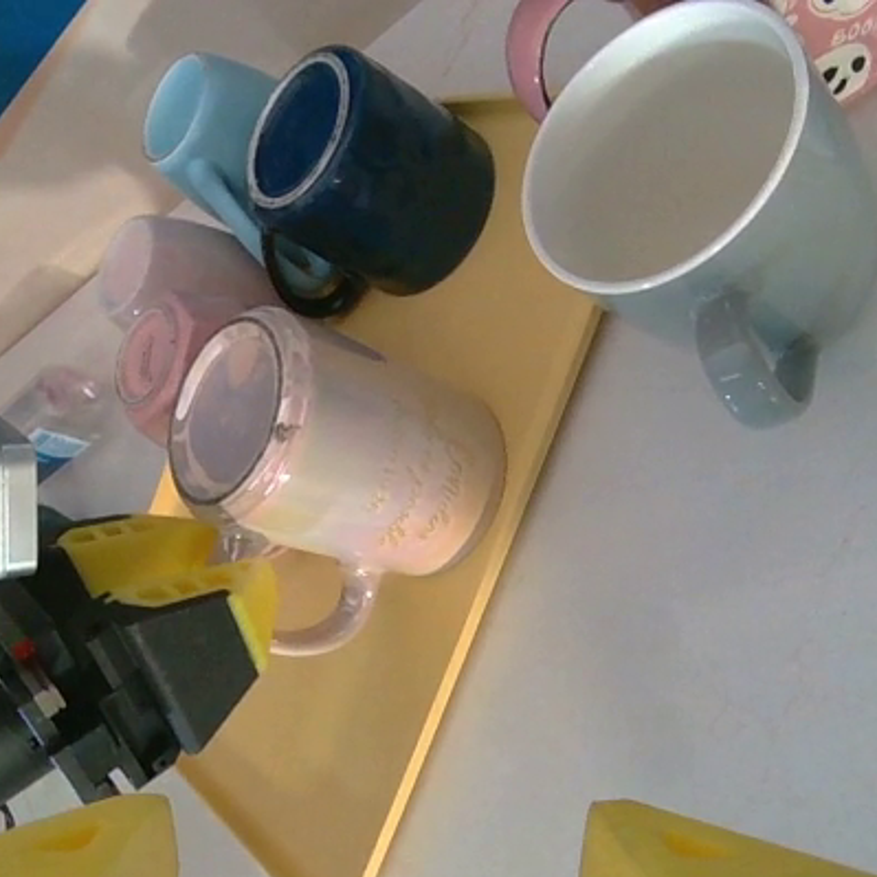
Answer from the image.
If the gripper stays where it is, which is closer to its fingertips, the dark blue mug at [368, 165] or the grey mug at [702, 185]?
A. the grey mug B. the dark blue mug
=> A. the grey mug
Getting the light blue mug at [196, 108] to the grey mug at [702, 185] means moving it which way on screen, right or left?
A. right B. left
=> A. right
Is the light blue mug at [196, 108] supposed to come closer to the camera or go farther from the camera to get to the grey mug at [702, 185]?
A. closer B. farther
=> A. closer
